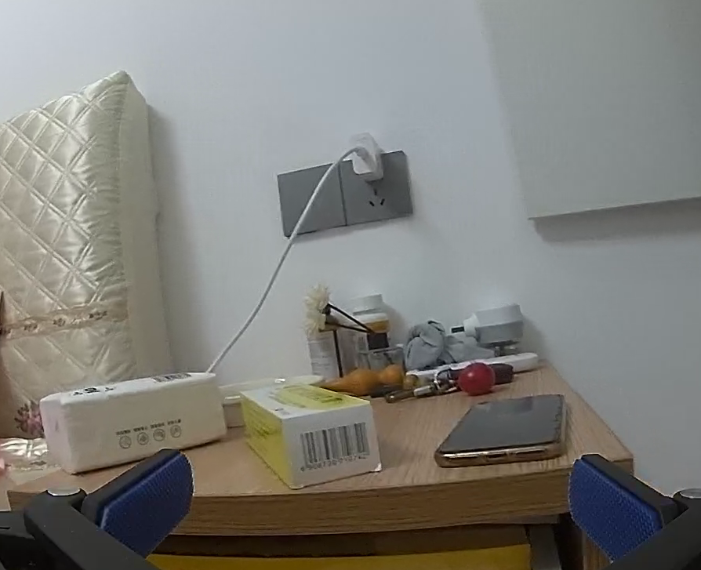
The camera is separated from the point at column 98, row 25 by 855 millimetres.
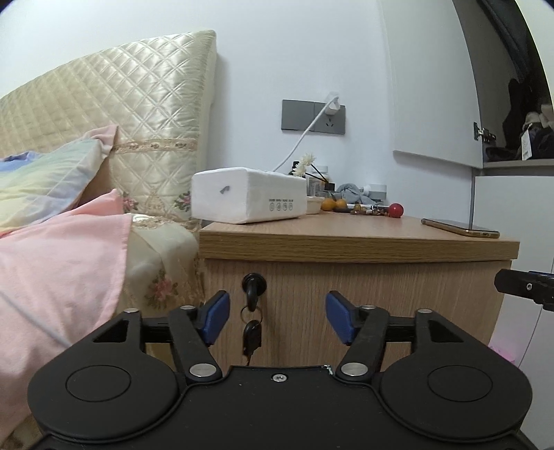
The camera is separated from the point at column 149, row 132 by 490 millimetres.
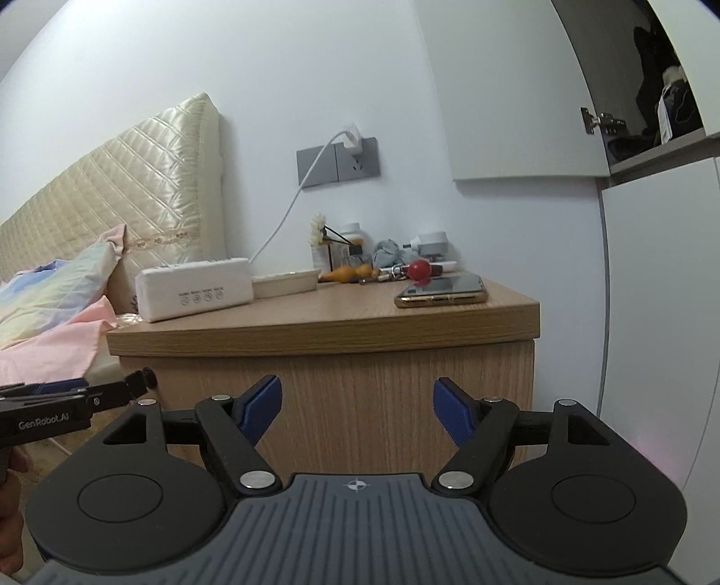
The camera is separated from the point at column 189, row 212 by 613 millimetres.
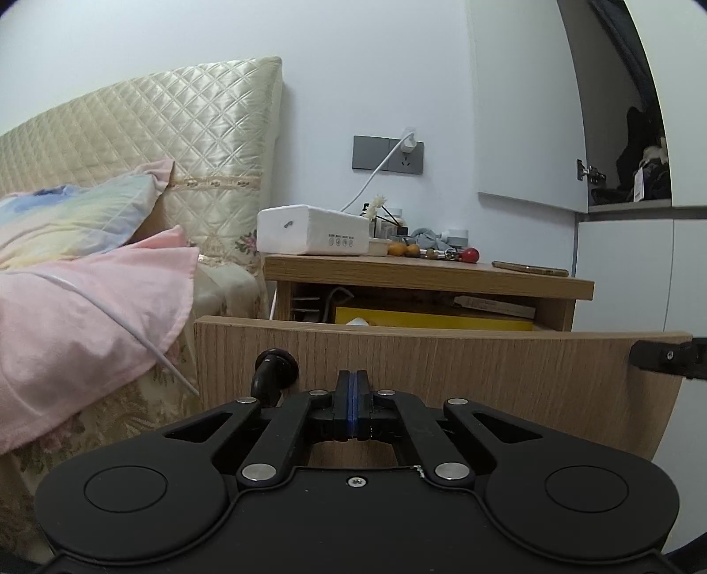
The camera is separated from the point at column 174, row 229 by 431 millimetres.
